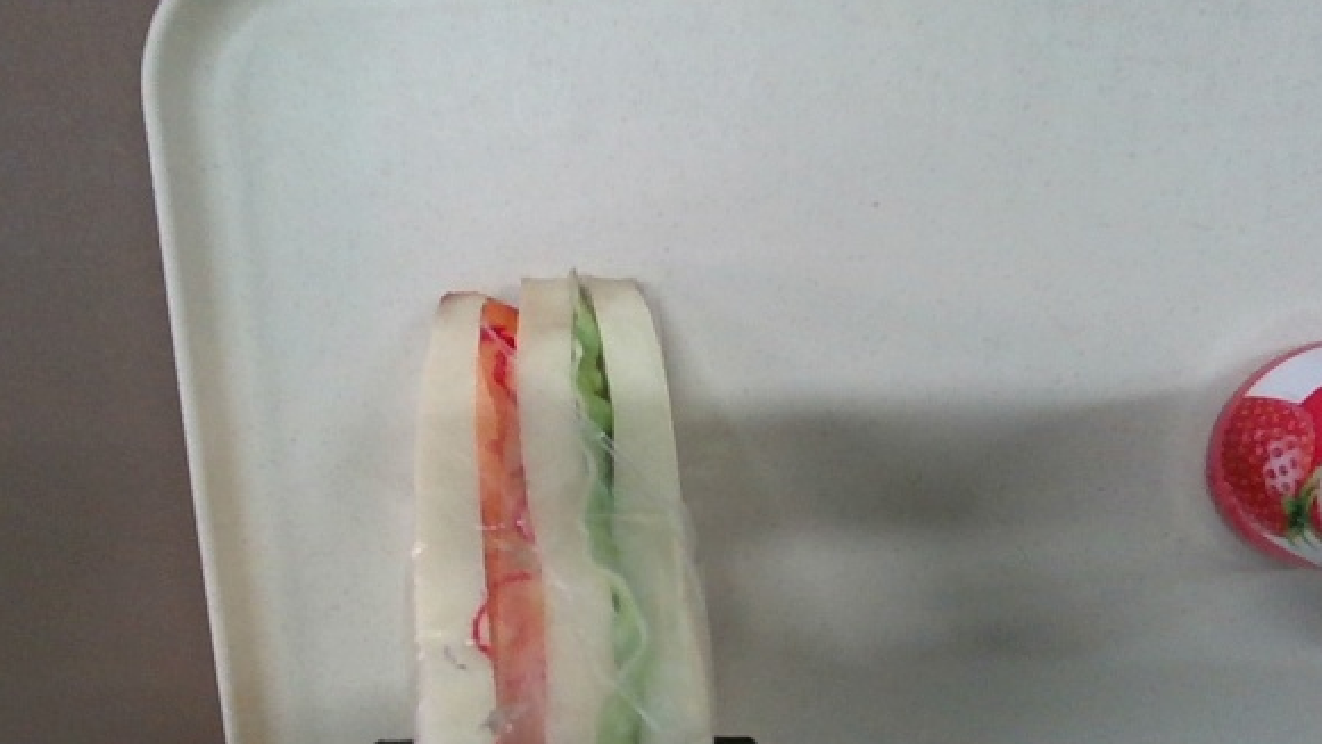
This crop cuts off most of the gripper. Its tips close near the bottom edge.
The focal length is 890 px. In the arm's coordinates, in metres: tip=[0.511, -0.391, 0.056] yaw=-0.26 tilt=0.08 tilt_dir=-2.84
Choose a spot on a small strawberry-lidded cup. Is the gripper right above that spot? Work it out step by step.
Small strawberry-lidded cup: pixel (1279, 453)
Going straight down, the gripper lands at: (555, 737)
Error right in the picture ≈ 0.141 m
Error up in the picture ≈ 0.048 m
Picture right, in the arm's axes = (cos(yaw), sin(yaw)) = (cos(-0.26), sin(-0.26)) = (0.966, -0.257)
Picture up, in the arm's axes = (-sin(yaw), cos(yaw)) = (0.257, 0.966)
Move = error right * picture right + error up * picture up = 0.141 * (0.966, -0.257) + 0.048 * (0.257, 0.966) = (0.149, 0.010) m
New position = tip + move = (0.511, -0.391) + (0.149, 0.010) = (0.660, -0.381) m
Length of the move = sqrt(0.149^2 + 0.010^2) = 0.149 m
Lined up (within 0.02 m)? 0.149 >= 0.02, so no
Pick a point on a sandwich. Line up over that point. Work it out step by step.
Sandwich: pixel (560, 624)
Going straight down, the gripper lands at: (555, 737)
Error right in the picture ≈ 0.005 m
Error up in the picture ≈ 0.031 m
Picture right, in the arm's axes = (cos(yaw), sin(yaw)) = (cos(-0.26), sin(-0.26)) = (0.966, -0.257)
Picture up, in the arm's axes = (-sin(yaw), cos(yaw)) = (0.257, 0.966)
Move = error right * picture right + error up * picture up = 0.005 * (0.966, -0.257) + 0.031 * (0.257, 0.966) = (0.013, 0.029) m
New position = tip + move = (0.511, -0.391) + (0.013, 0.029) = (0.524, -0.362) m
Length of the move = sqrt(0.013^2 + 0.029^2) = 0.032 m
Lined up before the move (within 0.02 m)? 0.032 >= 0.02, so no
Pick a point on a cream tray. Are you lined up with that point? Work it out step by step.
Cream tray: pixel (979, 169)
Going straight down, the gripper lands at: (555, 737)
Error right in the picture ≈ 0.087 m
Error up in the picture ≈ 0.105 m
Picture right, in the arm's axes = (cos(yaw), sin(yaw)) = (cos(-0.26), sin(-0.26)) = (0.966, -0.257)
Picture up, in the arm's axes = (-sin(yaw), cos(yaw)) = (0.257, 0.966)
Move = error right * picture right + error up * picture up = 0.087 * (0.966, -0.257) + 0.105 * (0.257, 0.966) = (0.111, 0.079) m
New position = tip + move = (0.511, -0.391) + (0.111, 0.079) = (0.622, -0.312) m
Length of the move = sqrt(0.111^2 + 0.079^2) = 0.136 m
Lined up (within 0.02 m)? 0.136 >= 0.02, so no
